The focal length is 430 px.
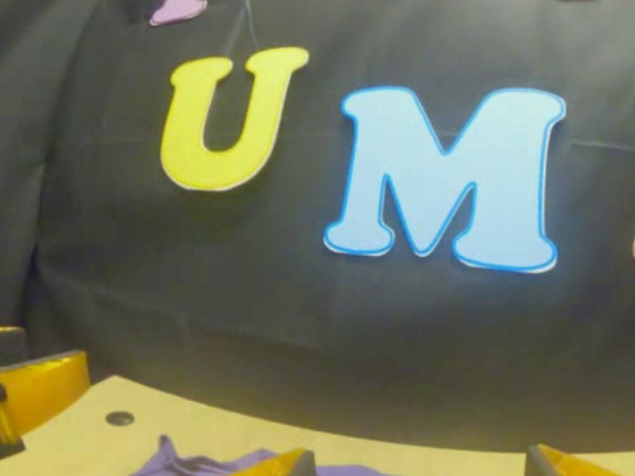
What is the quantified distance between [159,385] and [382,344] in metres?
0.501

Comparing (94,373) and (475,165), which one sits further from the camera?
(94,373)

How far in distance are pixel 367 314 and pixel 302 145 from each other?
0.328 meters

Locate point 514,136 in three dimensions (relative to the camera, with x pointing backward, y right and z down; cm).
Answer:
(-54.8, 27.5, -17.3)

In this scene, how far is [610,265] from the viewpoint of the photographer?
0.502 metres

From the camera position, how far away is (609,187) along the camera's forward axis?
50.3 cm

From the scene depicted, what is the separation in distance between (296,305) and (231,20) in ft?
2.188

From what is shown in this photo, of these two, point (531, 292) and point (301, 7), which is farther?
point (301, 7)

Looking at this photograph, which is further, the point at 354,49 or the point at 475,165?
the point at 354,49

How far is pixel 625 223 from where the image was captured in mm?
494

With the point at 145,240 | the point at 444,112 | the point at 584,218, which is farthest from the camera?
the point at 145,240

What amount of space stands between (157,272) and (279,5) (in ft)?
2.079

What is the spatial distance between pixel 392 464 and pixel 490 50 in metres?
0.755

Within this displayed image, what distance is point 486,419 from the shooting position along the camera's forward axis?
1.873 feet

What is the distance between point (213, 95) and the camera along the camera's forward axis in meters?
0.778

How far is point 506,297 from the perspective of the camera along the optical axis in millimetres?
555

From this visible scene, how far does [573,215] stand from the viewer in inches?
20.50

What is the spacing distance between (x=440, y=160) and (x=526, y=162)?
0.412ft

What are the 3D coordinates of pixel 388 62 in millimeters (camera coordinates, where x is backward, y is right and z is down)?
(-641, 101, -331)

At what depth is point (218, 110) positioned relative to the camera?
0.771 metres

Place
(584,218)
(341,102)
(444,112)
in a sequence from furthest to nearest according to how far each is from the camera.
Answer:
(341,102) > (444,112) > (584,218)

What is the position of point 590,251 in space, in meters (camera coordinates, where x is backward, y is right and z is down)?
(-0.512, 0.385, 0.017)

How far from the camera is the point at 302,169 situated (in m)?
0.690
